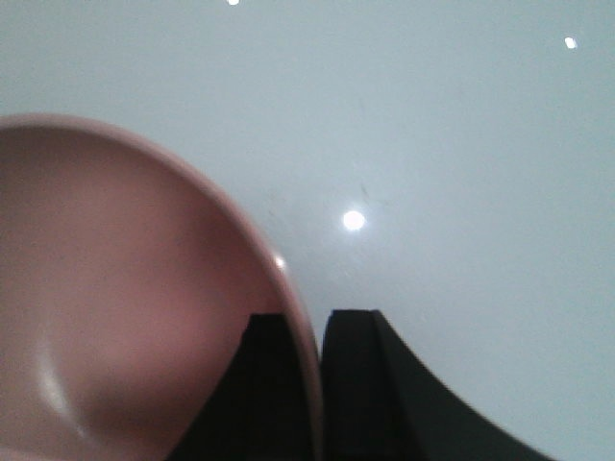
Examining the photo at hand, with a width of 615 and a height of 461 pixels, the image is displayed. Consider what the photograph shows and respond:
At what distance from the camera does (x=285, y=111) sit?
0.440m

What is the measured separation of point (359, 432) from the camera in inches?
3.14

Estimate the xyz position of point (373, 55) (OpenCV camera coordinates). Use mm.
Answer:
(67, -162, 467)

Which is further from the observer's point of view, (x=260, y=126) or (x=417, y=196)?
(x=260, y=126)

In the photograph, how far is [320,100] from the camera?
1.452ft

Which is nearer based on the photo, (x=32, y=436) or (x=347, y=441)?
(x=347, y=441)

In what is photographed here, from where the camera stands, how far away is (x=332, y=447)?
0.078 m

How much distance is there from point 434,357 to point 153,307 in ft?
0.701

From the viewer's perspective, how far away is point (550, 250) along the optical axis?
0.339 metres

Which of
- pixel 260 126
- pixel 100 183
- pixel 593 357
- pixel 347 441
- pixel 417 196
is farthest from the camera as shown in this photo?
pixel 260 126

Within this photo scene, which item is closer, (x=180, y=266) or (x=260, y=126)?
(x=180, y=266)

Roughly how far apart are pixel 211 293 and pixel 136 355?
3.1 cm

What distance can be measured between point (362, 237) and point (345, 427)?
284mm

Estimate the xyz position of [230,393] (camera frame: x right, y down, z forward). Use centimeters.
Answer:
(-1.3, 3.1, 8.5)

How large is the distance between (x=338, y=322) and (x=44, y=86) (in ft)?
1.645

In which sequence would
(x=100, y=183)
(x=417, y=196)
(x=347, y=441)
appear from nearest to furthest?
(x=347, y=441) < (x=100, y=183) < (x=417, y=196)

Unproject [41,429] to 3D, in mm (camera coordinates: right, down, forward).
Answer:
(-82, 65, 148)

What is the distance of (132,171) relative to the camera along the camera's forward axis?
0.476ft

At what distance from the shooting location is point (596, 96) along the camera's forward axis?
407 mm

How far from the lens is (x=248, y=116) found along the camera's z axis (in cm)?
44.2

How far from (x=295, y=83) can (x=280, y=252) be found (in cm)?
18.5

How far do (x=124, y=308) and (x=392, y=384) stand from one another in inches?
4.01

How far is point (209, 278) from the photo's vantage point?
0.152 meters
